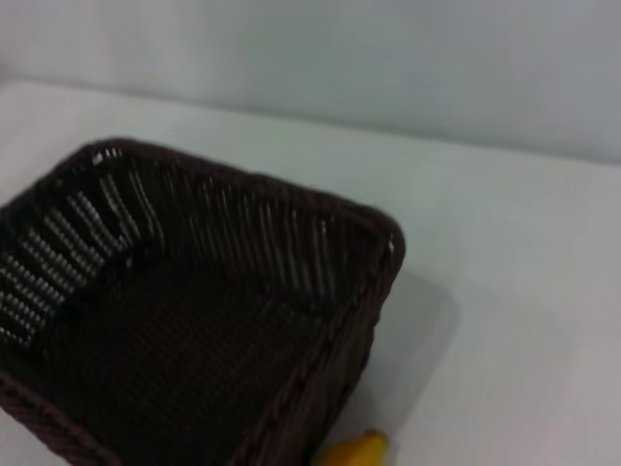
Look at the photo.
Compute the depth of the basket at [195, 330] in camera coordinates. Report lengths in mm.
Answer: It's about 431 mm away.
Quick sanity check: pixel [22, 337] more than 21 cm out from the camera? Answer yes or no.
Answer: Yes
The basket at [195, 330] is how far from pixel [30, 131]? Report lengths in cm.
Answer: Best guess: 41.6 cm.
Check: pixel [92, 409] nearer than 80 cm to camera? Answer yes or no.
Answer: Yes
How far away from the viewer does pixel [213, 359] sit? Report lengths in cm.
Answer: Pixel [213, 359] sits about 40.9 cm away.
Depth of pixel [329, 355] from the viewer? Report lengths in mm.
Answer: Close to 286 mm.
